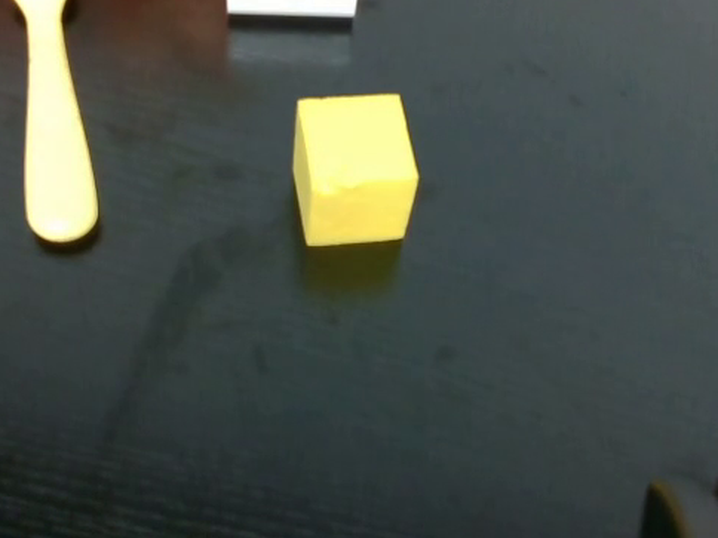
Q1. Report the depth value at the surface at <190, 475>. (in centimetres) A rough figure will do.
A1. 27cm.

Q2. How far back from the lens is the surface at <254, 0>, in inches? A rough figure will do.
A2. 14in.

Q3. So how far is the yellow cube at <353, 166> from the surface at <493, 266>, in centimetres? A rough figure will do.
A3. 7cm.

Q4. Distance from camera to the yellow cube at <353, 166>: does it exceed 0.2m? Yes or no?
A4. Yes.

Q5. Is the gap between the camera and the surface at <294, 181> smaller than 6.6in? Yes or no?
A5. No.

